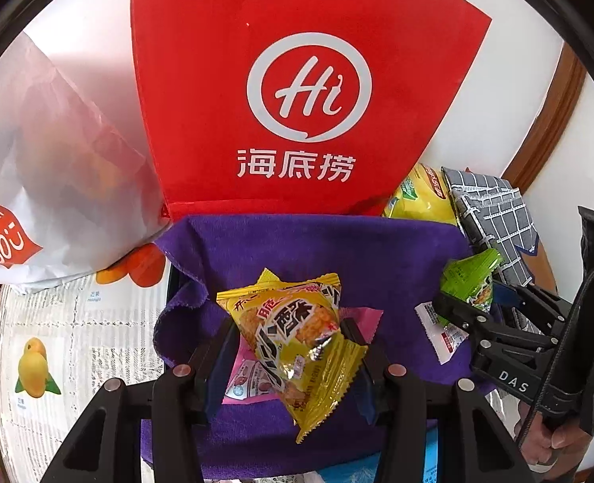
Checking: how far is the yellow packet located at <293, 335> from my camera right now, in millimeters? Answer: Around 81 millimeters.
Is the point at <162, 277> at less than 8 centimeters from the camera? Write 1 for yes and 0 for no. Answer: 0
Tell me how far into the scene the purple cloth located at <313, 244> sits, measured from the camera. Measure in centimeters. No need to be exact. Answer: The depth is 24 centimeters.
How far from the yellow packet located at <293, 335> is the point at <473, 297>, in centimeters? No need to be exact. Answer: Roughly 15 centimeters.
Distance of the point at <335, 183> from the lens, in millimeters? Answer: That's 210 millimeters.
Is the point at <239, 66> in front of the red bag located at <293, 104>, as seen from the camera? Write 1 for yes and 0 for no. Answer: 1
